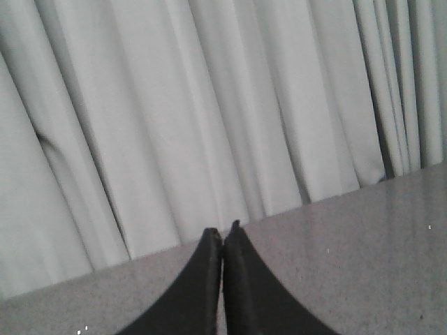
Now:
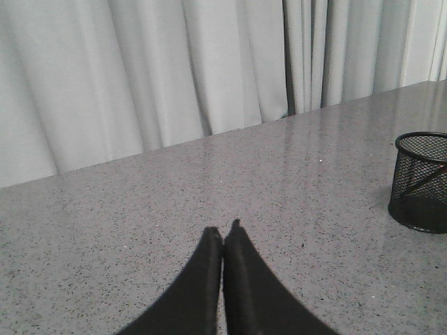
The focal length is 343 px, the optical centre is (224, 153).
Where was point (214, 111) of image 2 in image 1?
[312, 180]
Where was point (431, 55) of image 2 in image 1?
out of view
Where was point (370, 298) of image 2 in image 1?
out of view
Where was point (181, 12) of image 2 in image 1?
[278, 99]
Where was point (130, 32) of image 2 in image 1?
[236, 121]
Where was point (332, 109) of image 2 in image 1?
[435, 170]
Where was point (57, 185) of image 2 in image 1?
[183, 254]
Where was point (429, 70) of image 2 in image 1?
out of view
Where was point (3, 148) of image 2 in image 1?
[143, 224]
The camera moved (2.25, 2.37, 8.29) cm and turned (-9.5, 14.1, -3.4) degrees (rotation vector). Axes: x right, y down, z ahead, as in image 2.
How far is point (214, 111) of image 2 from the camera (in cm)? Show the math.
Match in image 1: (312, 180)
Lens distortion: small
Without the rotation = (312, 180) rotated by (9.5, -14.1, 3.4) degrees = (226, 125)
Parallax in y = 125 - 111 = 14 px
Pixels from centre = 125 - 153 = -28 px
Depth = (focal length * move down - pixels from centre * move ahead) / parallax = (343 * 2.37 - (-28) * 8.29) / 14 = (812.91 - (-232.12)) / 14 = 1045.03 / 14 = 74.6 cm
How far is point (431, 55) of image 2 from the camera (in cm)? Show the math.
Match in image 1: out of view, so can't triangulate
Estimated depth ≈ 100.9 cm
